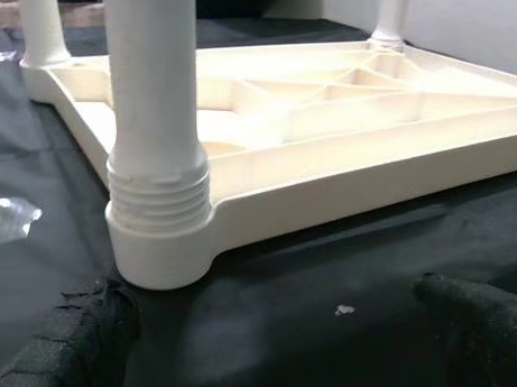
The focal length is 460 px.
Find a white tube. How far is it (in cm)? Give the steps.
Location: (47, 49)
Endpoints: (22, 26), (60, 23)
Size in pixels = √((60 − 22)² + (26 − 23)²) = 38 px
Physical size ≈ 3.5 cm
Depth = focal length × physical size / size in pixels = 460 × 3.5 / 38 = 42.4 cm
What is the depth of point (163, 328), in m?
0.223
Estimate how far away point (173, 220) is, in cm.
22.4
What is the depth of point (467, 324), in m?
0.087
